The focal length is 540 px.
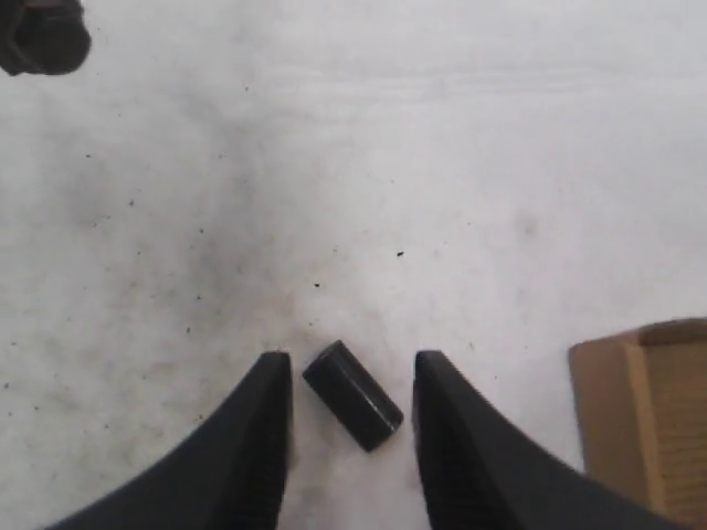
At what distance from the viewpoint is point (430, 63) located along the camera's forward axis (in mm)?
225

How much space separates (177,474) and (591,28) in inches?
9.61

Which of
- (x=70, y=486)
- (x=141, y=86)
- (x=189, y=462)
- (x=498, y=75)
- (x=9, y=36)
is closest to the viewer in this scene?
(x=189, y=462)

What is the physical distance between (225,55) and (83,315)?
0.11m

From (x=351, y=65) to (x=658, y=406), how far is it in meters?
0.18

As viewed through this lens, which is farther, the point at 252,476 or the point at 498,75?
the point at 498,75

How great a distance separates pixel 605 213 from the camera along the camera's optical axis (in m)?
0.22

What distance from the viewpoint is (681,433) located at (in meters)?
0.20

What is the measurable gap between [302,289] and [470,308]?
0.06 m

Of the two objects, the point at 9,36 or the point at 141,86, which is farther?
the point at 141,86

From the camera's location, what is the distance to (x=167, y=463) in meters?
0.07

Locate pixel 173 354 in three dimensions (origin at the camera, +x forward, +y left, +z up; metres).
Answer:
(0.186, 0.062, -0.040)

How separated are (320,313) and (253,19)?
4.81 inches

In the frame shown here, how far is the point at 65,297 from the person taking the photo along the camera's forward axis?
0.611 feet

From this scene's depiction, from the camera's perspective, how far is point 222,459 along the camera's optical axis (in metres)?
0.07

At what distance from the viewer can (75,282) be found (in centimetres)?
18.8

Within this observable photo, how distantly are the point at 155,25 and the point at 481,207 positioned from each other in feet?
0.48

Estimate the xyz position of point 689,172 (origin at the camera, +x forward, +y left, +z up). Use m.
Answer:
(0.228, -0.140, 0.028)

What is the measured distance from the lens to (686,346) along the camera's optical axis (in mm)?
210

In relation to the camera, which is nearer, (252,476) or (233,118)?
(252,476)

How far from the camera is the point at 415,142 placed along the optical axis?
0.710 ft

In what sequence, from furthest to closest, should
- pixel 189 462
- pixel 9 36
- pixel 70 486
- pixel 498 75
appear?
1. pixel 498 75
2. pixel 70 486
3. pixel 9 36
4. pixel 189 462

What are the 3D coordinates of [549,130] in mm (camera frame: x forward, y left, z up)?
(225, -81, 45)
